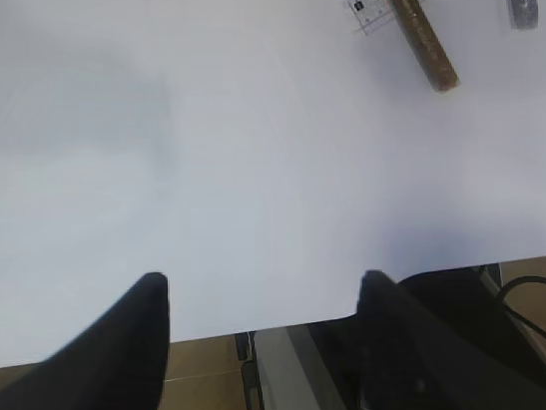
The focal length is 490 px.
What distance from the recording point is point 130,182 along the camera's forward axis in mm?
324

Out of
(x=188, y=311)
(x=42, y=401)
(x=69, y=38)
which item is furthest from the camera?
(x=188, y=311)

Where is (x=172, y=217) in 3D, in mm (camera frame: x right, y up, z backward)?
(-68, -9, -330)

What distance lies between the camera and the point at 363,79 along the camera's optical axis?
1.094ft

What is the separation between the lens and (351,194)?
34.3 cm

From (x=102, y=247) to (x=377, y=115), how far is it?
20.7 cm

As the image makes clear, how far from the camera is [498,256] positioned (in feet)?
1.191

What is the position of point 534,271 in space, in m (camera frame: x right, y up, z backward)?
(0.586, -0.148, -1.145)

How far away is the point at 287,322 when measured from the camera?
0.348m

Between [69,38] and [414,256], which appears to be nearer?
[69,38]

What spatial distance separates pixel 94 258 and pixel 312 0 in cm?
22.6

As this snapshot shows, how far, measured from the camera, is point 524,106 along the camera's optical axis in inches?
13.79

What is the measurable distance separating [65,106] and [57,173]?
4.4 cm

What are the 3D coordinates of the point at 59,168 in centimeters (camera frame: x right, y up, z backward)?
(-14.0, 2.4, -31.8)

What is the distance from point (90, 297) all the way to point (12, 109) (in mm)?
133

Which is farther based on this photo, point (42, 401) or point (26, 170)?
point (26, 170)

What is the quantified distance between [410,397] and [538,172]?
0.321 metres

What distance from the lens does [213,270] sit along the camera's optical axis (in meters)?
0.338

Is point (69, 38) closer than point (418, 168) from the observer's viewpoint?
Yes

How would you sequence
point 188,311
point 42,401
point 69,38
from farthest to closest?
point 188,311 → point 69,38 → point 42,401

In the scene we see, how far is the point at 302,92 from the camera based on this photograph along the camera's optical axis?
1.081ft

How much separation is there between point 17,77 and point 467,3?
0.993ft

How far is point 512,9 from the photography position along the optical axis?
1.113ft
